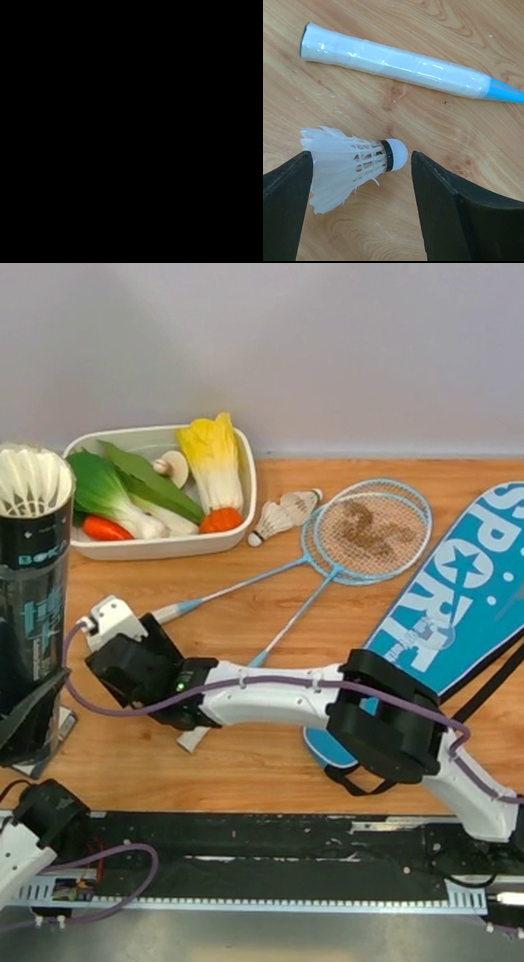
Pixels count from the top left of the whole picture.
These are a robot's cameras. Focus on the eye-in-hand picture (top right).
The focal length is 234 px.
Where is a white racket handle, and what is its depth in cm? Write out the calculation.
Position in the image: (395, 62)
Edges: (302, 39), (487, 92)
Apparent size = sqrt((487 - 302)^2 + (92 - 39)^2) = 192 px
Actual size: about 16.1 cm
Depth = focal length * actual size / apparent size = 234 * 16.1 / 192 = 19.6 cm
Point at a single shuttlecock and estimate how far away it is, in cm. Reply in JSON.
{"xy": [351, 163], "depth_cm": 15.9}
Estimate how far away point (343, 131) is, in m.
0.207
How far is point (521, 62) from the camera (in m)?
0.229
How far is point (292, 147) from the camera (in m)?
0.201
